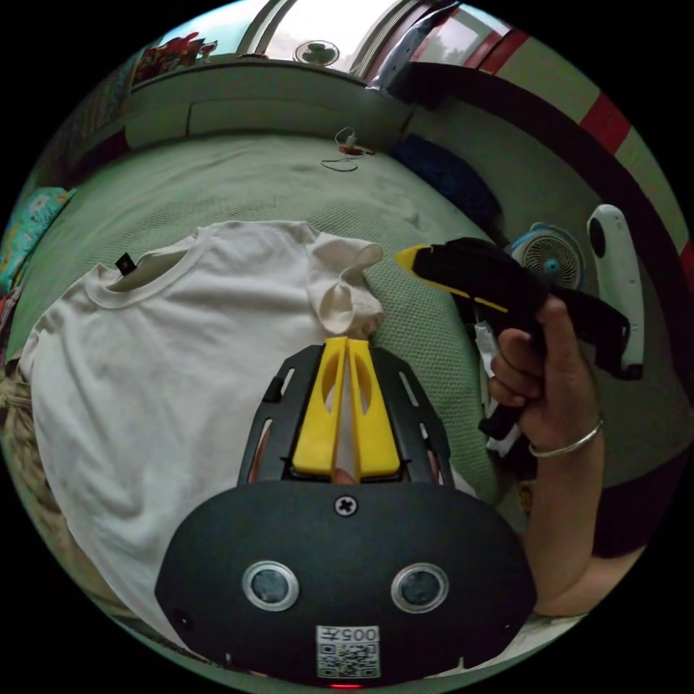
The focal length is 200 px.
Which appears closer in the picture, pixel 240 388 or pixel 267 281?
pixel 240 388

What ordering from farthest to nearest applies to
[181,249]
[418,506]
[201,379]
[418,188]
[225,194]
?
[418,188] > [225,194] > [181,249] > [201,379] > [418,506]

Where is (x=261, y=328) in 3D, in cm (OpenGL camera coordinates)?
(-10.9, 3.0, -23.5)

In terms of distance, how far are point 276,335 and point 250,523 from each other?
0.219 m

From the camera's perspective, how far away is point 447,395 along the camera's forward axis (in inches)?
11.32

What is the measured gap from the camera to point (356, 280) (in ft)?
0.987

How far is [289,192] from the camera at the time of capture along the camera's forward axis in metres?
0.391

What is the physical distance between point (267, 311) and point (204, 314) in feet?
0.268

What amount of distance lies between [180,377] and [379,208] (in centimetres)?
58.0

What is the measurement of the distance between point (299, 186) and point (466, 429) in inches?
25.70

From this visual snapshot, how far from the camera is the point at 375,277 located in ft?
1.096

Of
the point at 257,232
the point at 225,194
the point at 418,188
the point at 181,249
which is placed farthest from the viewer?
the point at 418,188

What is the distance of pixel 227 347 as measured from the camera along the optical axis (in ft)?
0.698

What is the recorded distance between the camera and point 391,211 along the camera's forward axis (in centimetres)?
49.2

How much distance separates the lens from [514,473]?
275 millimetres

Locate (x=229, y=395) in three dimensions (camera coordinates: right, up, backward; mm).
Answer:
(-131, -46, -195)

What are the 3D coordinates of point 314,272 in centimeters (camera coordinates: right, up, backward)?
(-5.2, 11.7, -28.0)

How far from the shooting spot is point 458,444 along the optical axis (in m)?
0.262

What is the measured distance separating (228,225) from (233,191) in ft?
0.625

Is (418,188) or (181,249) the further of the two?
(418,188)

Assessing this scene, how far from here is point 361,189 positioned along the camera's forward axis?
51.4cm

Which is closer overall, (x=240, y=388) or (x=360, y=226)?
(x=240, y=388)

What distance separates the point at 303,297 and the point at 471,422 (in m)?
0.320
